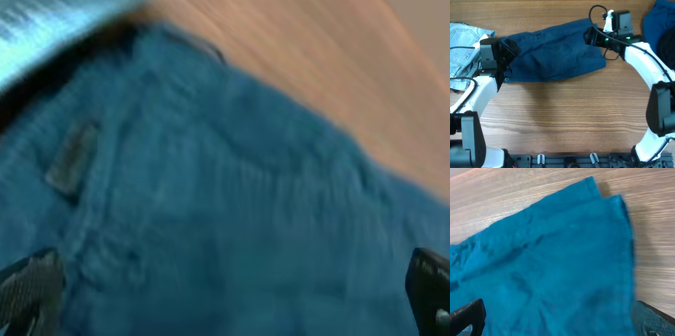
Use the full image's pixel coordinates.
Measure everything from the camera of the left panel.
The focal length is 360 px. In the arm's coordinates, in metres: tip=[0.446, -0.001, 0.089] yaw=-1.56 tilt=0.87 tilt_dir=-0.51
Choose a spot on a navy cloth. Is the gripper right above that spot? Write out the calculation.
Navy cloth: at (238, 194)
Going straight down, the gripper lands at: (131, 252)
Gap right in the picture ~ 0.062 m
Gap up in the picture ~ 0.033 m
Picture right, in the arm's axes = (cos(yaw), sin(yaw)) = (cos(-1.56), sin(-1.56)) = (0.011, -1.000)
Picture up, in the arm's axes = (-sin(yaw), cos(yaw)) = (1.000, 0.011)
Move = gap right * picture right + gap up * picture up = 0.062 * (0.011, -1.000) + 0.033 * (1.000, 0.011) = (0.034, -0.062) m
Target = tip + move = (0.446, -0.001) + (0.034, -0.062) = (0.480, -0.063) m
Length of the move = sqrt(0.034**2 + (-0.062)**2) = 0.071 m
Lined up (within 0.02 m)? 0.071 >= 0.02, so no
